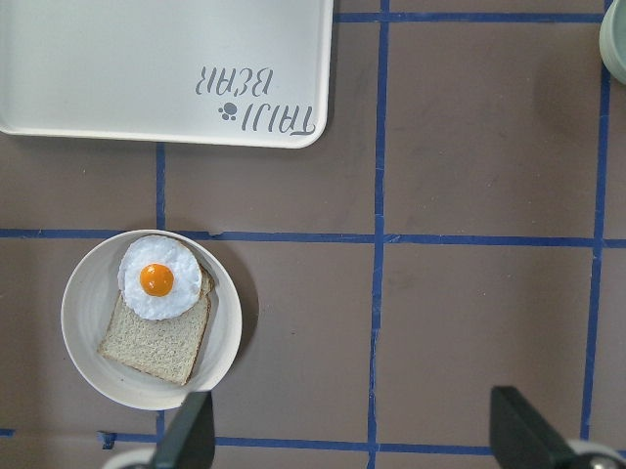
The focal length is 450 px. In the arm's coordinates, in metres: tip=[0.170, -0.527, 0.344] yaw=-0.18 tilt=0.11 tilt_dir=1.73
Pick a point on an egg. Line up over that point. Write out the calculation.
Egg: pixel (159, 276)
Going straight down, the gripper lands at: (339, 284)
Error right in the picture ≈ -0.190 m
Error up in the picture ≈ 0.016 m
Picture right, in the arm's axes = (cos(yaw), sin(yaw)) = (cos(-0.18), sin(-0.18)) = (0.984, -0.179)
Picture up, in the arm's axes = (-sin(yaw), cos(yaw)) = (0.179, 0.984)
Move = error right × picture right + error up × picture up = -0.190 × (0.984, -0.179) + 0.016 × (0.179, 0.984) = (-0.184, 0.050) m
Goal = tip + move = (0.170, -0.527) + (-0.184, 0.050) = (-0.014, -0.477) m
Distance to move = √((-0.184)² + 0.050²) = 0.191 m
Lined up before moving (within 0.02 m)? 0.191 ≥ 0.02, so no
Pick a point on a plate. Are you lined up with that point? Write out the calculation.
Plate: pixel (90, 295)
Going straight down, the gripper lands at: (339, 284)
Error right in the picture ≈ -0.279 m
Error up in the picture ≈ -0.007 m
Picture right, in the arm's axes = (cos(yaw), sin(yaw)) = (cos(-0.18), sin(-0.18)) = (0.984, -0.179)
Picture up, in the arm's axes = (-sin(yaw), cos(yaw)) = (0.179, 0.984)
Move = error right × picture right + error up × picture up = -0.279 × (0.984, -0.179) + (-0.007) × (0.179, 0.984) = (-0.276, 0.043) m
Goal = tip + move = (0.170, -0.527) + (-0.276, 0.043) = (-0.106, -0.484) m
Distance to move = √((-0.276)² + 0.043²) = 0.279 m
Lined up (within 0.02 m)? 0.279 ≥ 0.02, so no
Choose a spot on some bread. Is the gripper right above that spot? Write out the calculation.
Bread: pixel (161, 349)
Going straight down, the gripper lands at: (339, 284)
Error right in the picture ≈ -0.198 m
Error up in the picture ≈ -0.068 m
Picture right, in the arm's axes = (cos(yaw), sin(yaw)) = (cos(-0.18), sin(-0.18)) = (0.984, -0.179)
Picture up, in the arm's axes = (-sin(yaw), cos(yaw)) = (0.179, 0.984)
Move = error right × picture right + error up × picture up = -0.198 × (0.984, -0.179) + (-0.068) × (0.179, 0.984) = (-0.207, -0.031) m
Goal = tip + move = (0.170, -0.527) + (-0.207, -0.031) = (-0.037, -0.558) m
Distance to move = √((-0.207)² + (-0.031)²) = 0.209 m
Lined up (within 0.02 m)? 0.209 ≥ 0.02, so no
